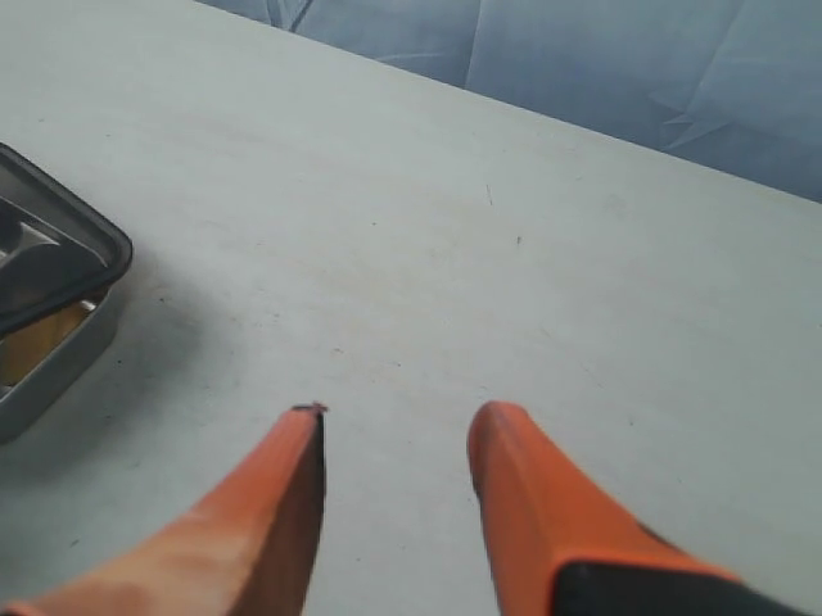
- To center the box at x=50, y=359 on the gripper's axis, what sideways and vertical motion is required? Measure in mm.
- left by 224 mm / down by 117 mm
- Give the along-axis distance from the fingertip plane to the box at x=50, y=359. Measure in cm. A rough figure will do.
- 26 cm
